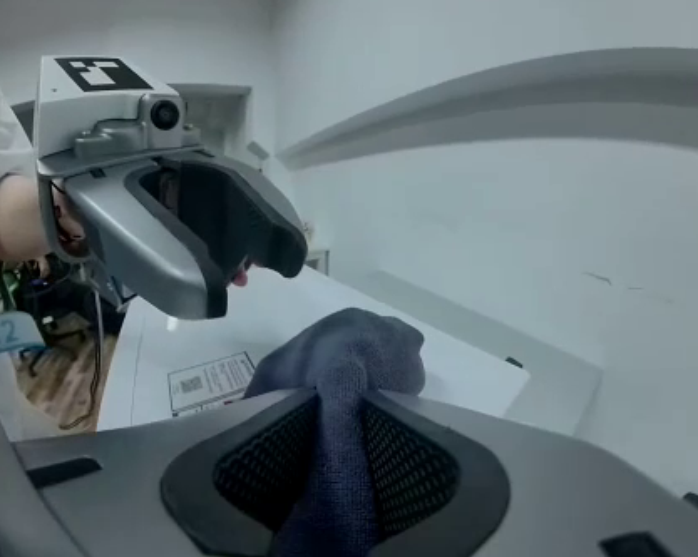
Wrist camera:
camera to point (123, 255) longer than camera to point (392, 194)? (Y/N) N
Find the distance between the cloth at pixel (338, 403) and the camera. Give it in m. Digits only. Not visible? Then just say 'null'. 0.103
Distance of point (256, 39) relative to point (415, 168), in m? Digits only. 2.224
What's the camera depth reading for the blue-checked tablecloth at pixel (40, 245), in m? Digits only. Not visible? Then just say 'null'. null
